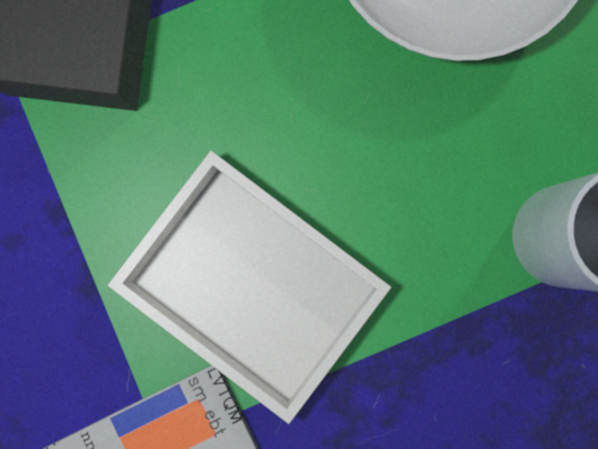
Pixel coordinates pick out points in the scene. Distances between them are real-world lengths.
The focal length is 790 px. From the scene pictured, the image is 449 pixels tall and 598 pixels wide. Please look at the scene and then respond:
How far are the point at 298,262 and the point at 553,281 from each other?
0.163m

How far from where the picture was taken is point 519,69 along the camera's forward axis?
1.730ft

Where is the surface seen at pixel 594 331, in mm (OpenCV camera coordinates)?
(197, 71, 520)

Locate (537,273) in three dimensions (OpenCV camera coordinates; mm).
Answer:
(153, 32, 501)

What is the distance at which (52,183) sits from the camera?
1.734 ft

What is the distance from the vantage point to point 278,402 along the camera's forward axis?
19.43 inches

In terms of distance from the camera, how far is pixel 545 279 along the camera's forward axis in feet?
1.640

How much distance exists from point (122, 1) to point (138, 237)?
0.152 meters

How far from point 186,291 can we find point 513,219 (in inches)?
8.80

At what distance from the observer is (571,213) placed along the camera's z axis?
0.411m

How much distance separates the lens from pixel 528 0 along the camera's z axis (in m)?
0.515

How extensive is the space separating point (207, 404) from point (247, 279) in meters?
0.085

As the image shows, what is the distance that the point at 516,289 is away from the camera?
521mm

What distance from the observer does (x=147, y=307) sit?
493mm

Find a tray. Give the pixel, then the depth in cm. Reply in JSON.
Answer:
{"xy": [249, 287], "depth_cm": 52.0}
